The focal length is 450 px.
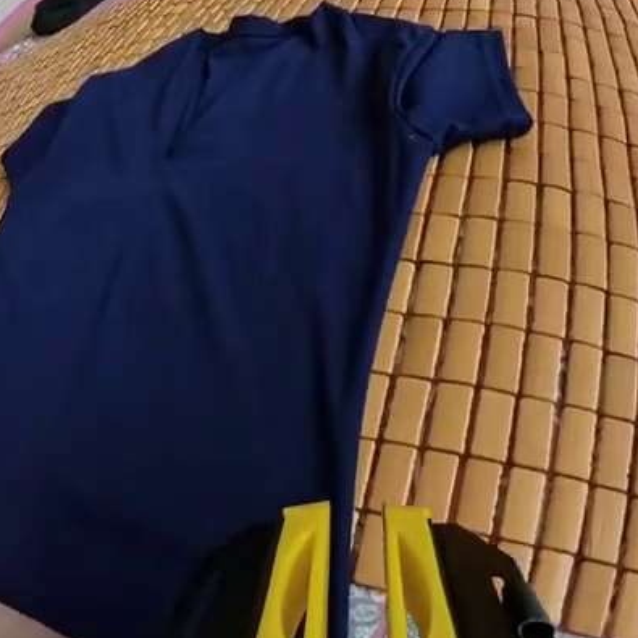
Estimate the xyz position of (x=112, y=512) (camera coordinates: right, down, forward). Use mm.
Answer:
(-142, 118, 267)

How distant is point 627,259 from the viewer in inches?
9.86

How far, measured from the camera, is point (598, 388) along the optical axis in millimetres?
218

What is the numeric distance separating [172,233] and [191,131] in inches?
4.84

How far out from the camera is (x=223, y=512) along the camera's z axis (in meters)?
0.243

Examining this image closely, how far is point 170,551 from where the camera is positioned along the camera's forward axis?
245mm

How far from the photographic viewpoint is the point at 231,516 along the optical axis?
0.241 meters

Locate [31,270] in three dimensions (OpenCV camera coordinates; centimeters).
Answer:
(-26.1, -6.5, 38.9)

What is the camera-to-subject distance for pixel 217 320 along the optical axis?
0.302 metres

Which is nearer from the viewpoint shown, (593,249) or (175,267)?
(593,249)

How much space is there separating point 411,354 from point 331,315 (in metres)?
0.054

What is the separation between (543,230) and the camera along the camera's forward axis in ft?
0.891

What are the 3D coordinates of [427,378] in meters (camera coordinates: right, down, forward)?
(0.059, 0.031, 0.244)

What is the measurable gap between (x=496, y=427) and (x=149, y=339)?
0.233 meters

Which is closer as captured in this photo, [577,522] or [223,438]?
[577,522]

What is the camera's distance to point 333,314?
10.98 inches

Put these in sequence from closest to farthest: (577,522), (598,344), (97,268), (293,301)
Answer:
(577,522) → (598,344) → (293,301) → (97,268)

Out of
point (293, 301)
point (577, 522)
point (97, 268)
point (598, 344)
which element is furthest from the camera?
point (97, 268)

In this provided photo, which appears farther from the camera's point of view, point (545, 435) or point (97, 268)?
point (97, 268)

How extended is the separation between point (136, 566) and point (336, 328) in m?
0.197

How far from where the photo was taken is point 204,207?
35.9 cm

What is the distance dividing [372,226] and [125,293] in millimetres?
185

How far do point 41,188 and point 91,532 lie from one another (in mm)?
362
